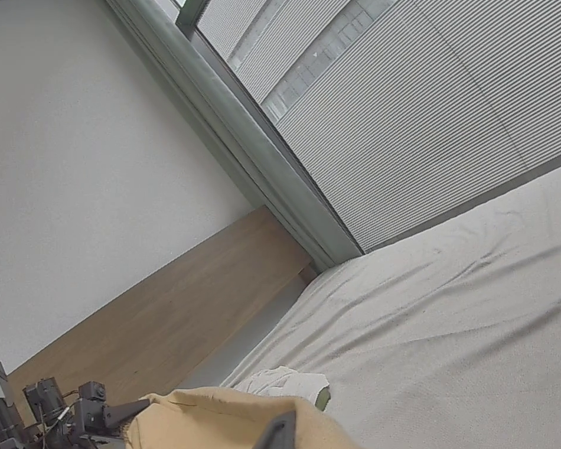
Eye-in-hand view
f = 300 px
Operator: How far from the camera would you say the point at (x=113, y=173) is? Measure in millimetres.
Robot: 1297 mm
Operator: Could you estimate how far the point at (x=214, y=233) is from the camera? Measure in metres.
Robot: 1.464 m
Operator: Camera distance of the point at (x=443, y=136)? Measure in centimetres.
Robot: 107.6 cm
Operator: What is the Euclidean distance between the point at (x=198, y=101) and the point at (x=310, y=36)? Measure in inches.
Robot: 25.0 in
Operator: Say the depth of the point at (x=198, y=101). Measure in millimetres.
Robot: 1507 mm
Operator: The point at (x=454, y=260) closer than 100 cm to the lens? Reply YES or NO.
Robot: YES
